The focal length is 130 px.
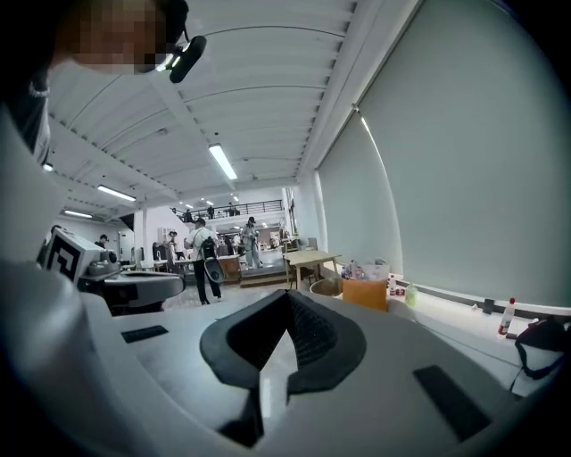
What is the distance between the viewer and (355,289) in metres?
1.00

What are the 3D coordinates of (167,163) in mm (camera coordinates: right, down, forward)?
(-2508, -1260, 2150)

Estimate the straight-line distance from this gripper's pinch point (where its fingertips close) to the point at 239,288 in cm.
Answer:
348.7

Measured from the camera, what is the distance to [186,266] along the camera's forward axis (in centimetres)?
375.7

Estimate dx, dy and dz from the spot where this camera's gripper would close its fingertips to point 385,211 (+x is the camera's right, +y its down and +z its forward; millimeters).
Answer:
(1077, -190, 1162)

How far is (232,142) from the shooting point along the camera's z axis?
6.932 ft

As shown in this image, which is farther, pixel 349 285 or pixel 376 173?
pixel 376 173

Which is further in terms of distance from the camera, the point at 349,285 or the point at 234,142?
the point at 234,142

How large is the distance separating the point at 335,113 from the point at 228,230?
490.3cm

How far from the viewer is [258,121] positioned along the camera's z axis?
1769 millimetres

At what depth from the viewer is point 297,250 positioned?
13.445 ft

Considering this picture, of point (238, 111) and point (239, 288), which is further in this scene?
point (239, 288)

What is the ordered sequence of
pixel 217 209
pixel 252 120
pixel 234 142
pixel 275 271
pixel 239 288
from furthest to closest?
pixel 217 209 → pixel 275 271 → pixel 239 288 → pixel 234 142 → pixel 252 120

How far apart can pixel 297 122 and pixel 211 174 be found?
241.7cm

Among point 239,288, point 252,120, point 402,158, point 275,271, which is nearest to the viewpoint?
point 402,158

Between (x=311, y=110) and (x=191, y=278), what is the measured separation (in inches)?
208.44

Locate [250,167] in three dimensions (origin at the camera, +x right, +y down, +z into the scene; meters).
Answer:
(-0.899, -1.389, 3.125)

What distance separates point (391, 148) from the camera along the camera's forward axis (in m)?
1.02

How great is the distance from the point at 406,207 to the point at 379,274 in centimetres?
82.0

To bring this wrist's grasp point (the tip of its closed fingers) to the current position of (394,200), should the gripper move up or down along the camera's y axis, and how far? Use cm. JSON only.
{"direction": "up", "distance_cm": 28.5}

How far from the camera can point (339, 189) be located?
2.18m

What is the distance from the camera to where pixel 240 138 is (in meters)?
2.08

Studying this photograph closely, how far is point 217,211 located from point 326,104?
4947mm

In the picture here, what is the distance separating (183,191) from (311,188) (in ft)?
12.69

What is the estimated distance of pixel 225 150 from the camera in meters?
2.29

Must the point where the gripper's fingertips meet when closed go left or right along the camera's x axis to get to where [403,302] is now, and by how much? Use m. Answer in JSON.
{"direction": "right", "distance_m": 1.000}

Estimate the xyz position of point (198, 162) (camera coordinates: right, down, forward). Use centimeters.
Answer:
(-188.4, -131.9, 244.1)
